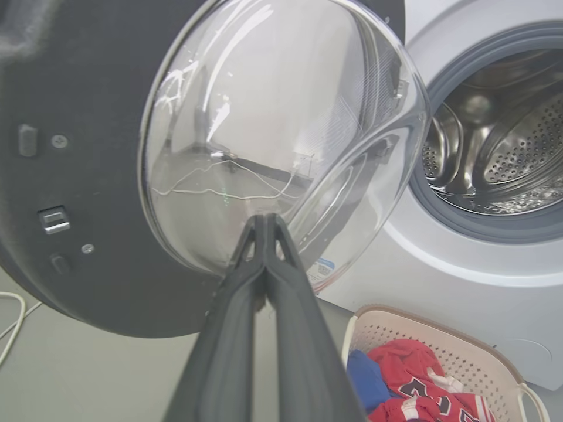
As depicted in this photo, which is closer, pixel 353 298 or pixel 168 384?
pixel 168 384

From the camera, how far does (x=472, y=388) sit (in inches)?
21.51

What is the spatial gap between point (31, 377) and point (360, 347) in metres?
0.651

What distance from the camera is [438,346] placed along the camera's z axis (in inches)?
22.34

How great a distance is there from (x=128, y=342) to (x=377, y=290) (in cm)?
54.9

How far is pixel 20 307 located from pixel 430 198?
91.3 cm

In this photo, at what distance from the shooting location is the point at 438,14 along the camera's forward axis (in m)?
0.385

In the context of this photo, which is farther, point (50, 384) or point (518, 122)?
point (518, 122)

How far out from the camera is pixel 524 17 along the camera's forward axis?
0.362 meters

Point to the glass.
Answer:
(281,117)

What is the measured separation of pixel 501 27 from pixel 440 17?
0.082 meters

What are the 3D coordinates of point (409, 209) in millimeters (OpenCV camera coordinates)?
(241, -3, 548)

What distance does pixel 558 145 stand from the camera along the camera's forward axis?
66.3 centimetres

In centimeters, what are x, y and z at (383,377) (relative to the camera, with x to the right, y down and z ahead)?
(18.7, 30.7, 53.5)

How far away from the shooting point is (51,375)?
0.536 m

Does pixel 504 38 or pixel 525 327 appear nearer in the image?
pixel 504 38

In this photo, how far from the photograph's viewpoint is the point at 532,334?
1.808 feet

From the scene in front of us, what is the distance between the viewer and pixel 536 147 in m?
0.695
